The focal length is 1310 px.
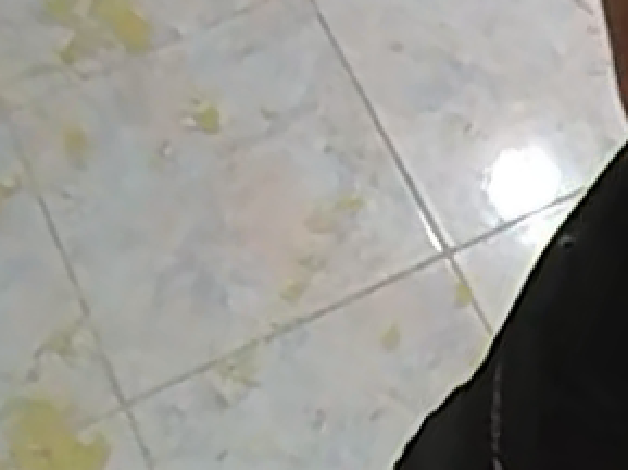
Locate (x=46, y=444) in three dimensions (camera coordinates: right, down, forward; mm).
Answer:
(-282, 221, 1406)

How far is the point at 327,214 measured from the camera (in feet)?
4.889

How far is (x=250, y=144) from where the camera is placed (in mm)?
1518

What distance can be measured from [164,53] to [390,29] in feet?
0.895

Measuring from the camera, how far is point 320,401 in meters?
1.424

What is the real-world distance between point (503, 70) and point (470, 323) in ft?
1.011

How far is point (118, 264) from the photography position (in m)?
1.489

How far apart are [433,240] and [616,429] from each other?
0.693 meters

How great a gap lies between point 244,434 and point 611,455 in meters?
0.669

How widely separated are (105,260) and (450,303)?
0.393 metres

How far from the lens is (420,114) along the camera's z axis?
1526mm

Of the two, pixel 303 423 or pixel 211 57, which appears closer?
pixel 303 423

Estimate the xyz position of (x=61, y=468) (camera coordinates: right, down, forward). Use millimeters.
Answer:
(-264, 245, 1396)

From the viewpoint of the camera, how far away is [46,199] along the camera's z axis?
1.524 metres

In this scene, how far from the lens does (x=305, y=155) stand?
1516 millimetres

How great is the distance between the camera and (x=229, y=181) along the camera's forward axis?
1504 millimetres

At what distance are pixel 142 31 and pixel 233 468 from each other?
53.7 cm

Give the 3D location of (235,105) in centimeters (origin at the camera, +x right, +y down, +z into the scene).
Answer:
(-9.2, -15.2, 153.8)

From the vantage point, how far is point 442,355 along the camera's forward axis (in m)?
1.433
